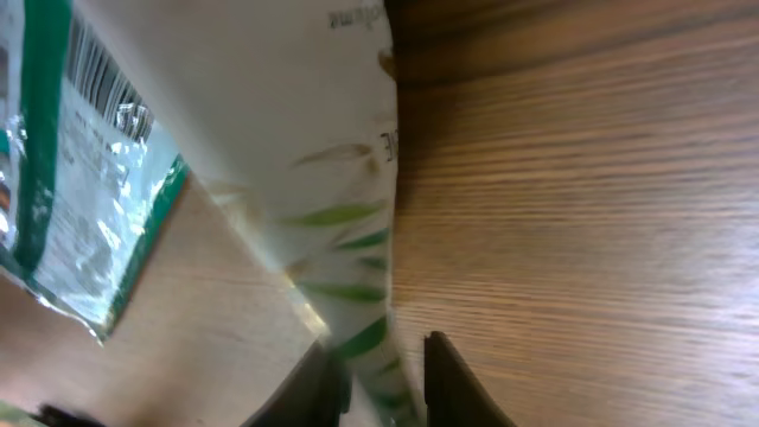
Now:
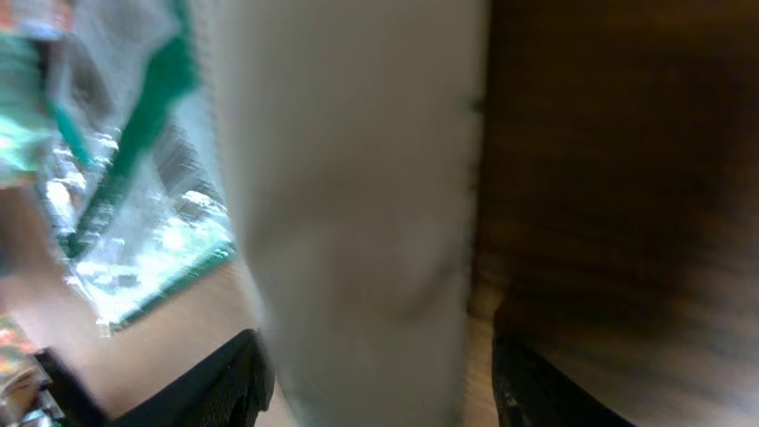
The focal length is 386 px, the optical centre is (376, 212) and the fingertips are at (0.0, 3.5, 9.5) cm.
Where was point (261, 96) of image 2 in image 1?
out of view
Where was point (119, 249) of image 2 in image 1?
[71, 233]
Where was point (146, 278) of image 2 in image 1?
[113, 244]
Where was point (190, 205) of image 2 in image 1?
[132, 115]
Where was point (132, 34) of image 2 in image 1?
out of view
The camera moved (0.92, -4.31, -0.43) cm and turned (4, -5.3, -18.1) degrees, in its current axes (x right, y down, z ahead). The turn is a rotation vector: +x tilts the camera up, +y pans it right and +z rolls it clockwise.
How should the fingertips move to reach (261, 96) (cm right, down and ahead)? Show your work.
Same point in image 1: out of view, so can't triangulate
Estimated depth ≈ 11.0 cm
Right of the camera = (x − centre x) × depth / focal length = (261 − 376) × 11.0 / 386 = -3.3 cm
Down from the camera = (y − centre y) × depth / focal length = (96 − 212) × 11.0 / 386 = -3.3 cm
From the fingertips = (right, down, depth) − fingertips = (-3.3, -3.3, 11.0) − (0.0, 3.5, 9.5) = (-3.3, -6.8, 1.5) cm
If I closed now, would that point be between the fingertips? no
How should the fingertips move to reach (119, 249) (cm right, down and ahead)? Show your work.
Same point in image 1: (71, 233)
Lens distortion: small
Without the rotation = (71, 233) rotated by (-4, 5.3, 18.1) degrees = (129, 173)
Parallax in y = 173 − 249 = -76 px
Pixels from centre = 173 − 212 = -39 px
Depth = (focal length × move down − pixels from centre × move ahead) / parallax = (386 × (-4.31) − (-39) × (-0.43)) / (-76) = (-1663.66 − 16.77) / (-76) = -1680.43 / (-76) = 22.1 cm
Right of the camera ≈ -14.9 cm
Down from the camera ≈ 2.2 cm
From the fingertips = (right, down, depth) − fingertips = (-14.9, 2.2, 22.1) − (0.0, 3.5, 9.5) = (-14.9, -1.3, 12.6) cm
If I closed now, would that point be between the fingertips? no
